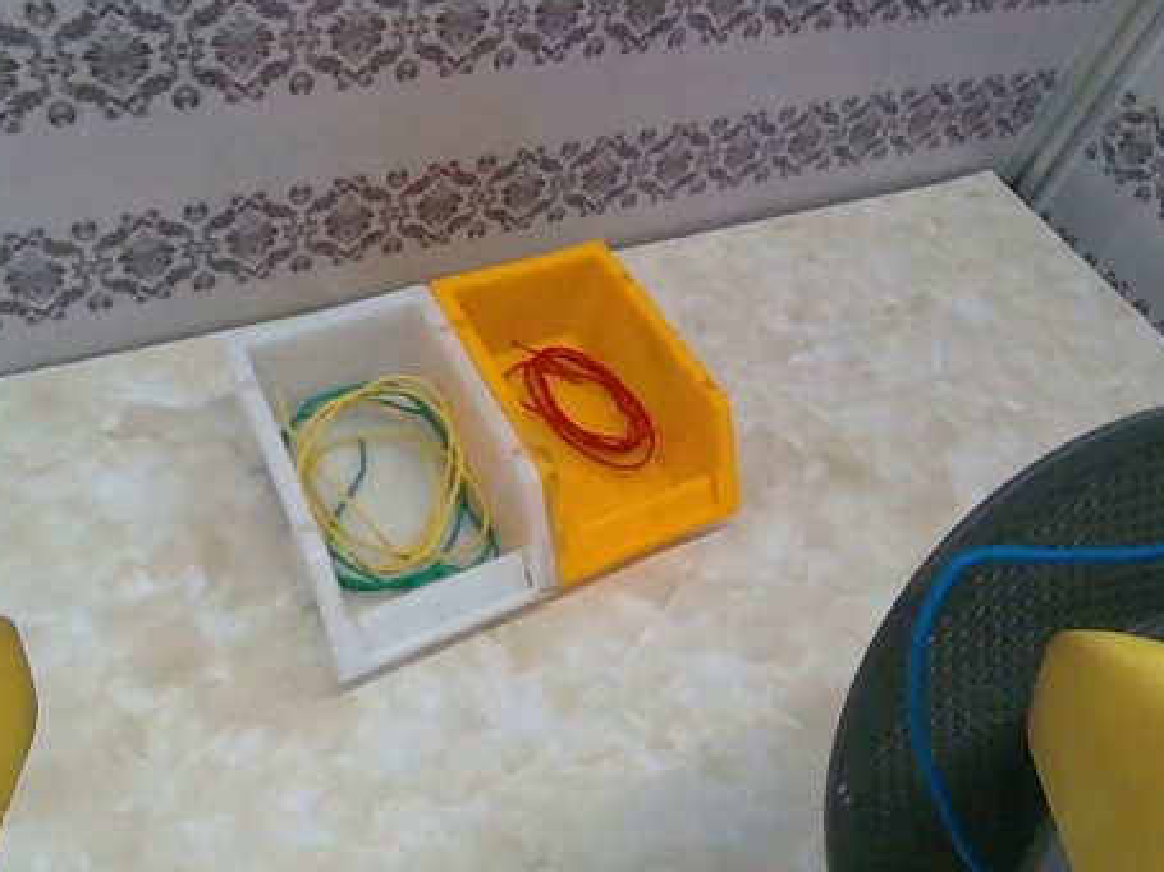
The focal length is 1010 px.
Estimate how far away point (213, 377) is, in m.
0.612
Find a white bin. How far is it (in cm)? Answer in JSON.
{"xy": [392, 336], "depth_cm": 58.0}
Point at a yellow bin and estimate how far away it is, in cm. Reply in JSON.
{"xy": [574, 297], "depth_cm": 64.2}
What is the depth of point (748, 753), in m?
0.508
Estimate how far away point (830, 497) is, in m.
0.625
